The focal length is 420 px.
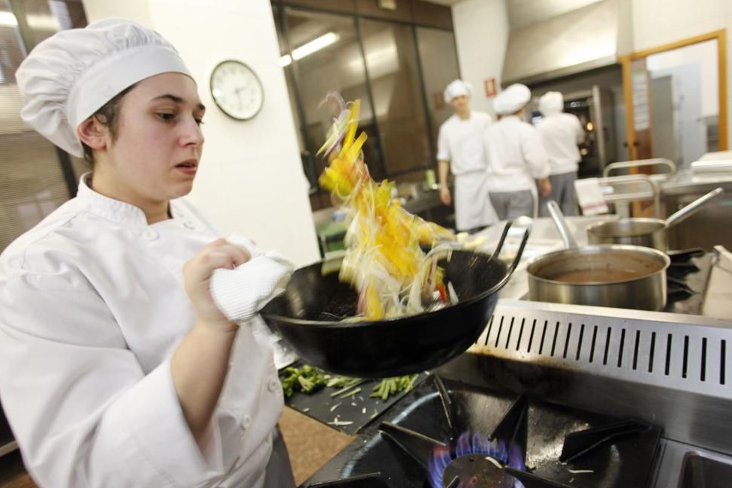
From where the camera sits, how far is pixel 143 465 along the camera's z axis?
0.63 m

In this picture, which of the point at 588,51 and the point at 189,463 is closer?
the point at 189,463

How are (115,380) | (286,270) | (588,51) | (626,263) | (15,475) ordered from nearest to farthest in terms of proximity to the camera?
(286,270) → (115,380) → (626,263) → (15,475) → (588,51)

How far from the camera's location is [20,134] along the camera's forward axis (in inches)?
99.1

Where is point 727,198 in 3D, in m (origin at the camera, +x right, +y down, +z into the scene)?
(1.72, -0.22, 2.03)

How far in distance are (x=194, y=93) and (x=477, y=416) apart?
89 centimetres

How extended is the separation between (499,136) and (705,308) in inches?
121

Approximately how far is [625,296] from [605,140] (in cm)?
533

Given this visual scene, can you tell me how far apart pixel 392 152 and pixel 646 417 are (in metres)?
4.70

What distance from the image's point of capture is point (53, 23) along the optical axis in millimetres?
2667

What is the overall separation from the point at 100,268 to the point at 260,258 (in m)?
0.40

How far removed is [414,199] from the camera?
4.62 meters

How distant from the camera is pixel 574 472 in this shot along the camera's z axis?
678 mm

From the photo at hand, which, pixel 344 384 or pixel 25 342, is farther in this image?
pixel 344 384

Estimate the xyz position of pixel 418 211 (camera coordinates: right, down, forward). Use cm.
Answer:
(57, -36, 462)

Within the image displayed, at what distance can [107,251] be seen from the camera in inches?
31.9

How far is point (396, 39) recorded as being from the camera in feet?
17.4

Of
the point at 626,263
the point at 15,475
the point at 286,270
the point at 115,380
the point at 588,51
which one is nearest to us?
the point at 286,270

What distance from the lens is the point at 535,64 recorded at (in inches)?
220

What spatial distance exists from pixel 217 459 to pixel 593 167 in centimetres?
585

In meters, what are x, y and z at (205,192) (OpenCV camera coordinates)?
(-1.01, -0.32, 2.67)

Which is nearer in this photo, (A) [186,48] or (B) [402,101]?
(A) [186,48]

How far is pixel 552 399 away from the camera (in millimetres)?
874
